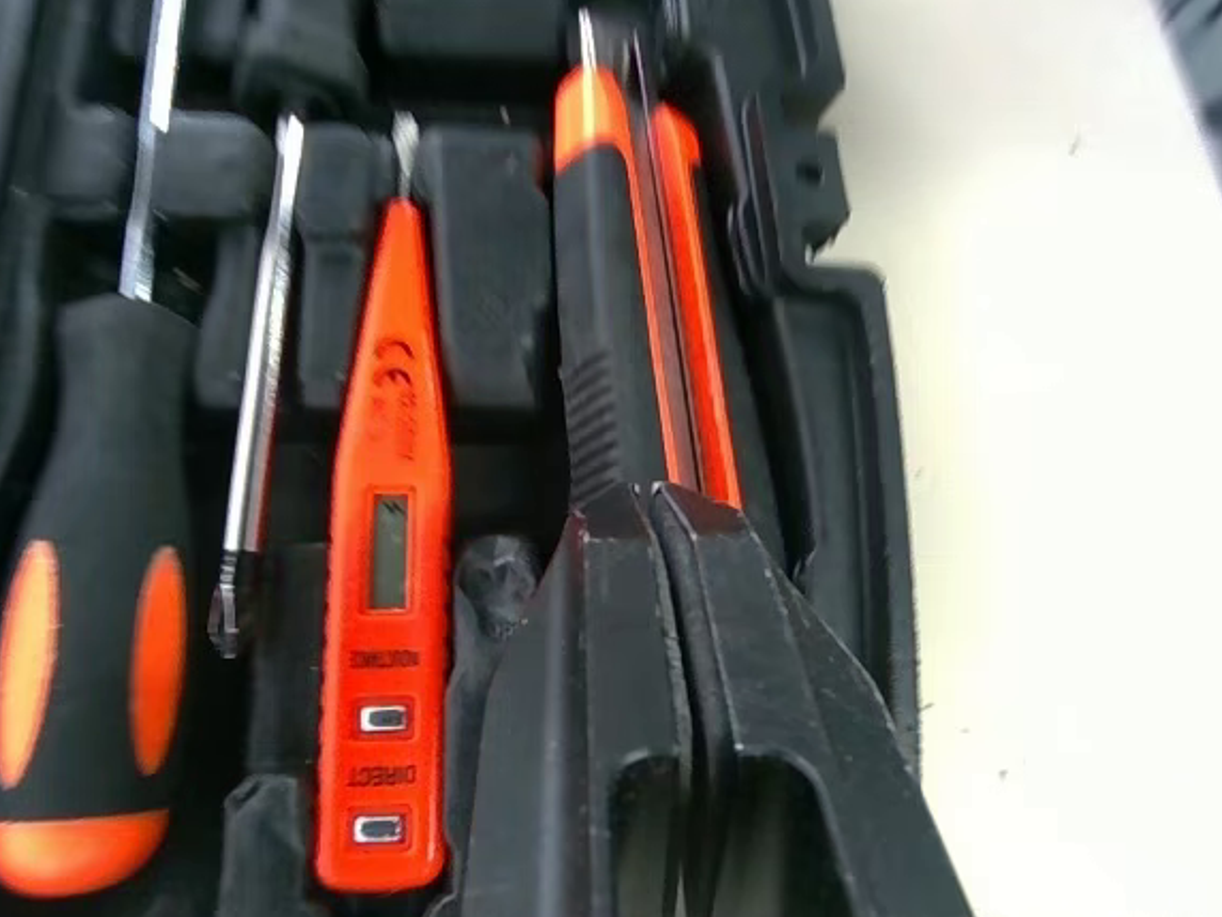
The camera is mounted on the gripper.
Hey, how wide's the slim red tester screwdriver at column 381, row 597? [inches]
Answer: roughly 0.7 in
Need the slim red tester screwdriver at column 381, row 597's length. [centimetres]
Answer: roughly 12.1 cm
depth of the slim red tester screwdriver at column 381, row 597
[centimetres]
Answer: roughly 11.8 cm
